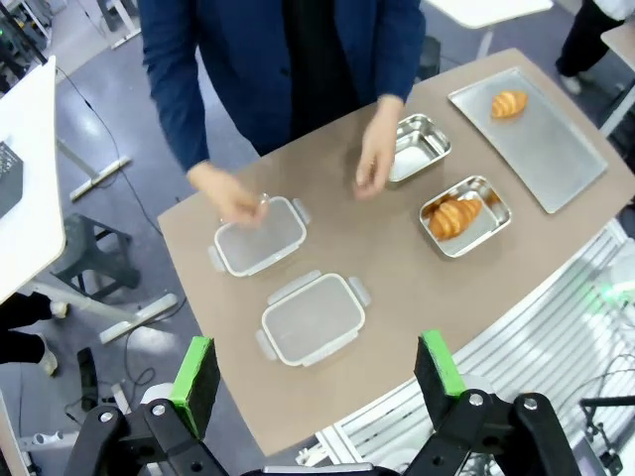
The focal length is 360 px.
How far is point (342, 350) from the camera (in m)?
0.674
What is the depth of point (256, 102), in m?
0.771
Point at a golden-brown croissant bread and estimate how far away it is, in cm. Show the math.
Location: (452, 217)
Edges: (440, 204), (467, 227)
Size in the image = sqrt((467 - 440)**2 + (227 - 204)**2) = 35 px
Actual size ~ 7.3 cm
Depth = focal length * actual size / size in the image = 360 * 7.3 / 35 = 75.1 cm
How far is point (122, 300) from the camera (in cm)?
168.3
